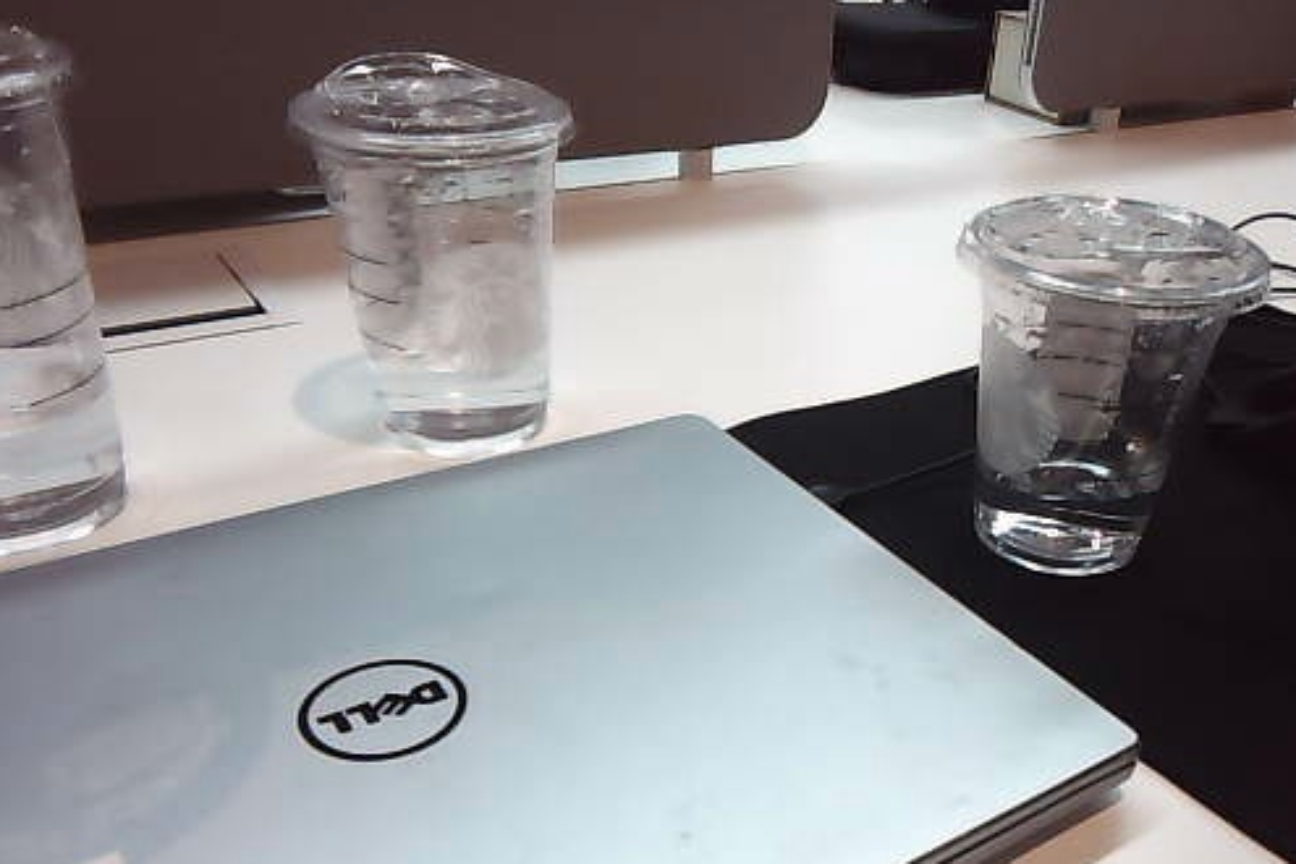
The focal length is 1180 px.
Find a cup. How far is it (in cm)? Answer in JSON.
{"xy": [1114, 297], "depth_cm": 35.0}
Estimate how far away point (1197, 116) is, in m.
1.113
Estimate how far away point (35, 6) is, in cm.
56.9
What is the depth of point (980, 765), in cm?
30.3
